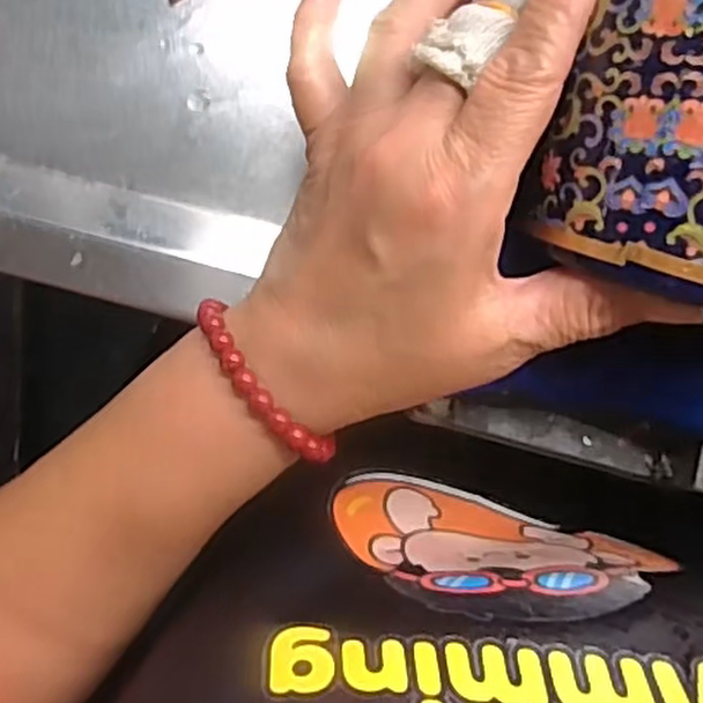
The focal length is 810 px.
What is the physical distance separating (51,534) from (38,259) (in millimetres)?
108

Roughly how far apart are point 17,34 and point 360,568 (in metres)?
0.245

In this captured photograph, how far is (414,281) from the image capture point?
0.221 m

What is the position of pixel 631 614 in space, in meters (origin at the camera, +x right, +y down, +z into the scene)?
(0.080, 0.075, 0.252)

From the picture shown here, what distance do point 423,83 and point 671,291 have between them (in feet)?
0.291

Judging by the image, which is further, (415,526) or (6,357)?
(6,357)

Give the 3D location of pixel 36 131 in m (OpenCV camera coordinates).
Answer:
(-0.127, -0.089, 0.310)

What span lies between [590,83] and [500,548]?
17.1 cm

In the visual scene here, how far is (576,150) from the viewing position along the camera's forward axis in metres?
0.219

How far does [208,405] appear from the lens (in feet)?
0.807

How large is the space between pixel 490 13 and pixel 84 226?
0.559 feet

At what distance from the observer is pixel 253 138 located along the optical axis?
12.24 inches

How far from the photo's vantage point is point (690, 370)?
27.8cm

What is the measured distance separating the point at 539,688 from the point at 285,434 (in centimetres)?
9.4

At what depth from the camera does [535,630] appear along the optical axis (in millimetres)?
240

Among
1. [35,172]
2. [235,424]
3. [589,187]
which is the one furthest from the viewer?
[35,172]

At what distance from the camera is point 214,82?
0.309 metres

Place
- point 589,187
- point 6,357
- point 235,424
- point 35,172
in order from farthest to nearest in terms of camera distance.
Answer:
point 6,357 > point 35,172 > point 235,424 > point 589,187

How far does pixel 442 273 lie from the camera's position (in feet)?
0.721

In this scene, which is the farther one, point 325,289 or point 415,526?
point 415,526

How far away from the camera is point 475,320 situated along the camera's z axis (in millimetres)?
229

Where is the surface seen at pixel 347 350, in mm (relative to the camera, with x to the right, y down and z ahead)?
(-1, -1, 232)

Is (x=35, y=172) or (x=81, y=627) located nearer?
(x=81, y=627)
